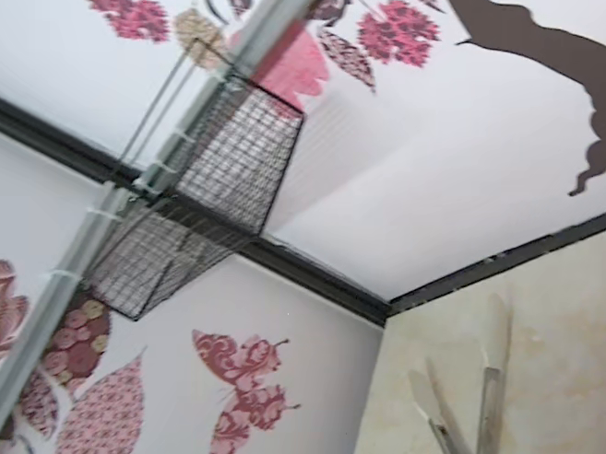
Question: Estimate the true distance between point x=20, y=408 and point x=231, y=324.
A) 0.13 meters B) 0.18 meters C) 0.26 meters
Answer: C)

Question: At what distance from the camera does point x=20, y=408 appear?
A) 0.85 meters B) 1.27 meters
Answer: A)

Question: What distance is there between point x=496, y=96 and point x=340, y=60?
A) 0.31 meters B) 0.09 meters C) 0.17 meters
Answer: C)

Question: Check whether point x=340, y=60 lies at a greater depth than point x=293, y=436.
A) Yes B) No
Answer: B)

Question: How far is point x=107, y=193 from where the picture was taken?
A) 0.93 meters B) 0.57 meters
Answer: A)

